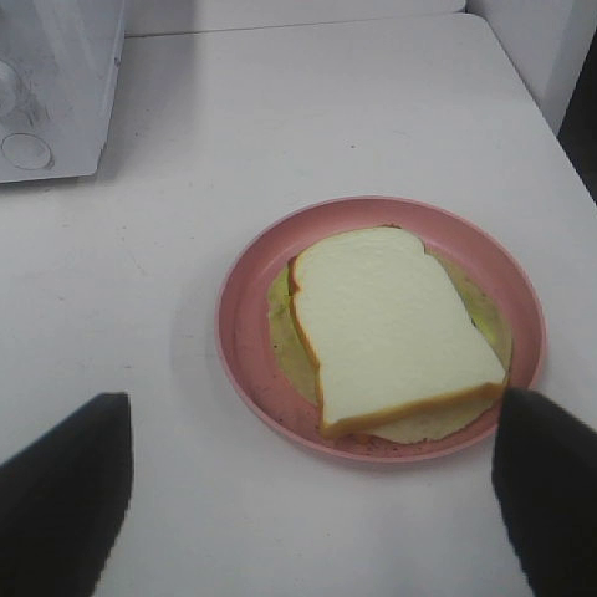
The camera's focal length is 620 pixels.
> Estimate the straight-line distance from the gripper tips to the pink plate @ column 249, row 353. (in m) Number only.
0.291
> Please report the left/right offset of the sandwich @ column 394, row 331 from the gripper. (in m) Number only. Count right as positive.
0.054
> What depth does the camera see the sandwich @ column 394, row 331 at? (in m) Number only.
0.370
